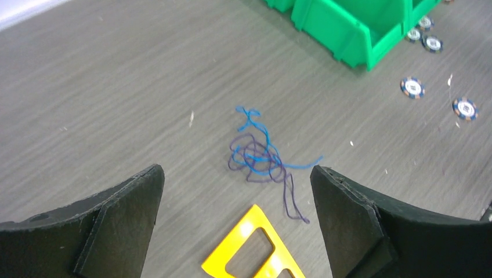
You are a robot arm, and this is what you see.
Question: After a horizontal flip of this photo, the gripper would be on which side of the yellow triangle: right or left?
Answer: Right

Question: If grasping right here misses the yellow triangle, was the gripper too far to the right or left in the camera view?
Answer: Left

